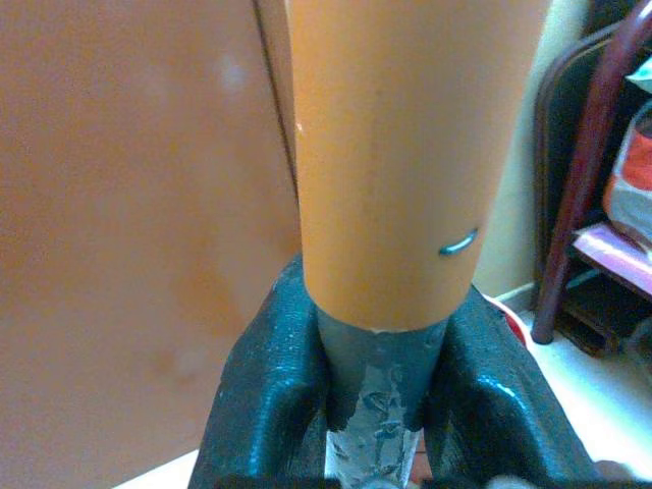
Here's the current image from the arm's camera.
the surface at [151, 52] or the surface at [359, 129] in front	surface at [359, 129]
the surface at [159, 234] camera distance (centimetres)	59.5
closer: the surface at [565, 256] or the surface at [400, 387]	surface at [400, 387]
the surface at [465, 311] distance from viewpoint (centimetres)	7.1
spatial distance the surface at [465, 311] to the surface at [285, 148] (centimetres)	56.6
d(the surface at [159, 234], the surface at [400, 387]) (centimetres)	58.9
